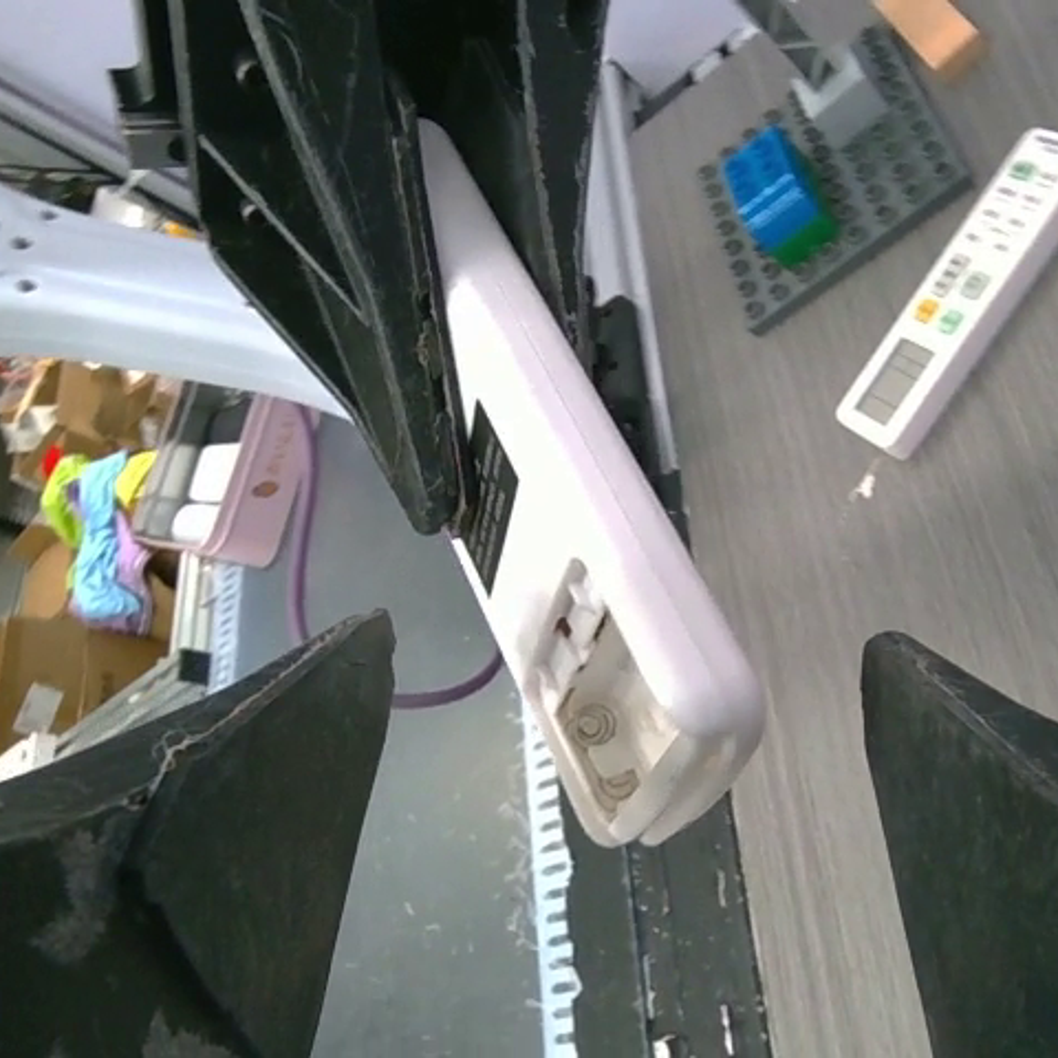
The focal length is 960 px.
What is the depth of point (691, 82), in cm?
64.1
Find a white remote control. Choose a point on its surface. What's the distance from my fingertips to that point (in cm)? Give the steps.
Where the fingertips would meet: pixel (622, 640), depth ~ 14.9 cm
White remote control: pixel (1030, 208), depth ~ 39.1 cm
Forward = object depth - fingertip depth = 39.1 - 14.9 = 24.2 cm
Right of the fingertips ~ 16.3 cm
Down from the fingertips ~ -15.0 cm
Distance = sqrt(forward**2 + right**2 + down**2) = sqrt(24.2**2 + 16.3**2 + (-15.0)**2) = 32.8 cm
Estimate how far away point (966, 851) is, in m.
0.100
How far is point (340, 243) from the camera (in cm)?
14.9
